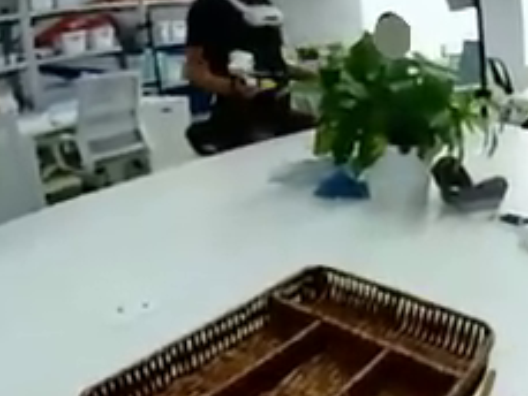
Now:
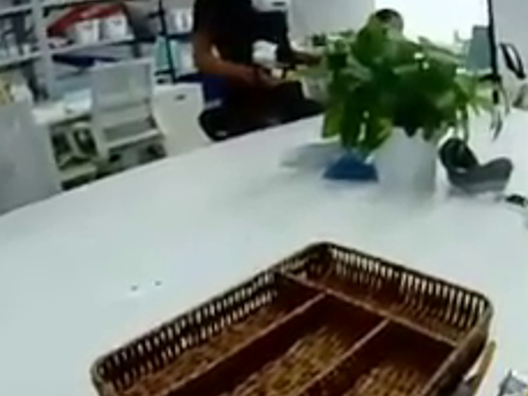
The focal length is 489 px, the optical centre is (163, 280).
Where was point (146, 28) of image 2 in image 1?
[134, 40]
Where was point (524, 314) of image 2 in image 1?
[523, 339]
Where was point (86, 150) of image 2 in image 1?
[71, 163]
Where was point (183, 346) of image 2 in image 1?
[173, 375]
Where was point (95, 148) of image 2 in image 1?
[80, 161]
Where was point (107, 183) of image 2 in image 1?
[94, 197]
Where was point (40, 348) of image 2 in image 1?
[24, 374]
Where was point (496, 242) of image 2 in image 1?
[492, 264]
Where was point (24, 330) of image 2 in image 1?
[7, 354]
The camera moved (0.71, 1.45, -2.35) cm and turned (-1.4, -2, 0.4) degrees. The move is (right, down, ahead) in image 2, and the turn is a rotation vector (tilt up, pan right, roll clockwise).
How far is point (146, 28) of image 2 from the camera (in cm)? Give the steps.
Match in image 1: (134, 40)
Lens distortion: too large to triangulate
Depth by eye ≈ 372.5 cm
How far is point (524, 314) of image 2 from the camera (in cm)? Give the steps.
Match in image 1: (523, 339)
Lens distortion: too large to triangulate
Depth by eye ≈ 46.7 cm
